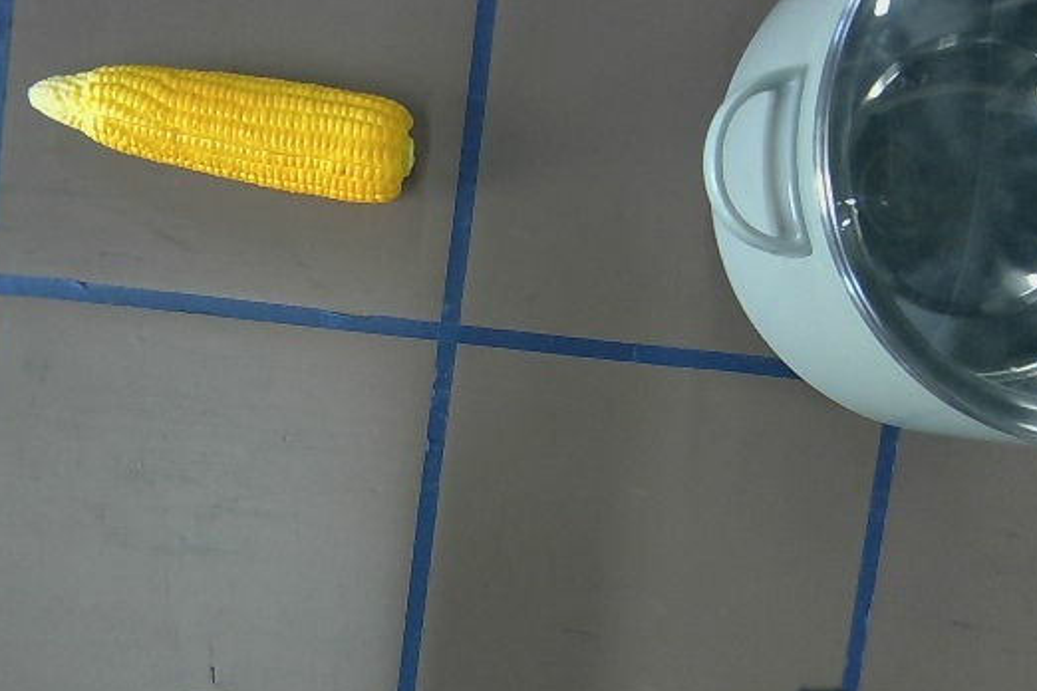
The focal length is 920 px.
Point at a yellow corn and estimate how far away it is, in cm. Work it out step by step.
Position in the image: (263, 132)
Edge pixels: (28, 94), (412, 155)
Apparent span = sqrt((412 - 28)^2 + (155 - 94)^2) = 389 px
Real span ≈ 18.5 cm
Depth = focal length * real span / apparent span = 920 * 18.5 / 389 = 43.8 cm
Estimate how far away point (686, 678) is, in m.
0.495
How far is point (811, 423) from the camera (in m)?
0.487
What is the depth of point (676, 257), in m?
0.477
